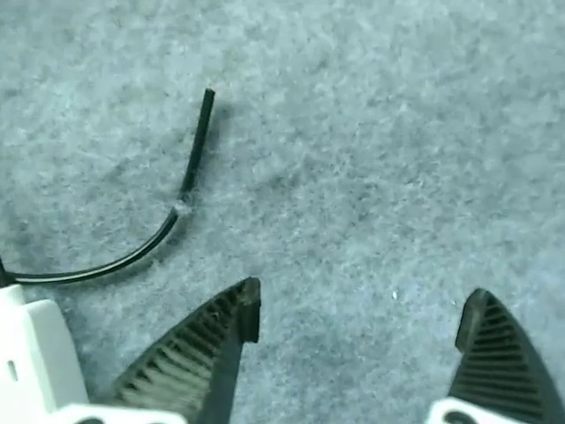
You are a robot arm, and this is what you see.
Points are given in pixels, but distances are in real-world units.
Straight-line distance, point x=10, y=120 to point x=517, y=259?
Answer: 7.2 inches
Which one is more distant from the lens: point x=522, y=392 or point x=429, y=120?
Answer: point x=429, y=120
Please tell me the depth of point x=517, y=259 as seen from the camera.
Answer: 5.1 inches
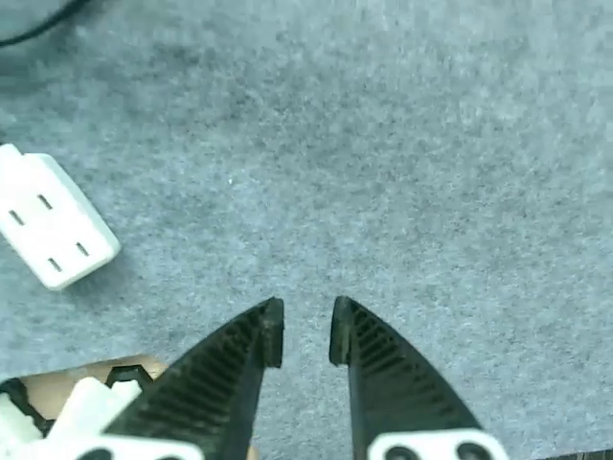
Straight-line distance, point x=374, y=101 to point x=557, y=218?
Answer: 5.0 inches
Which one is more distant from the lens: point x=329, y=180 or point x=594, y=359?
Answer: point x=594, y=359
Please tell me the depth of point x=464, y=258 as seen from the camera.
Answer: 9.3 inches
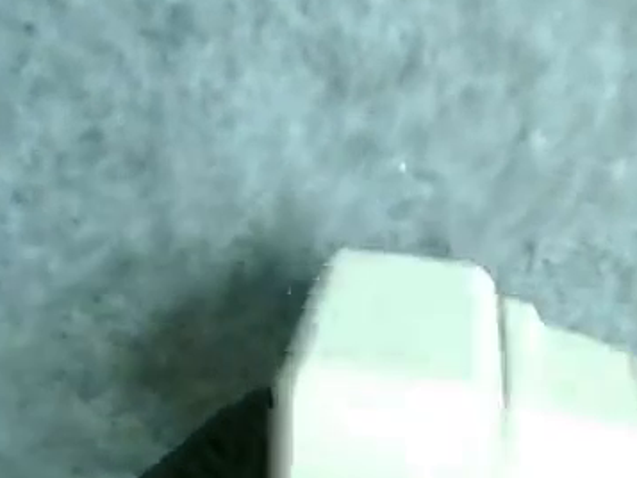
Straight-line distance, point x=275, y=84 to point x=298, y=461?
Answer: 1.8 inches
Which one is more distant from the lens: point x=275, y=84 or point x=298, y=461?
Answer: point x=275, y=84
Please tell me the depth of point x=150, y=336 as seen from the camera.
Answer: 4.5 inches
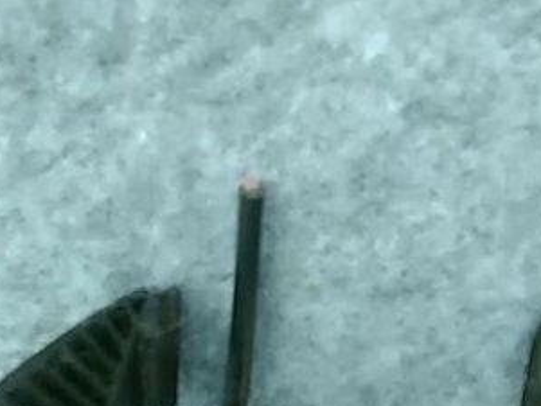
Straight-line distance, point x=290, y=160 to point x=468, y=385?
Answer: 1.7 inches
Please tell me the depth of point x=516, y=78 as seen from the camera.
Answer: 4.0 inches
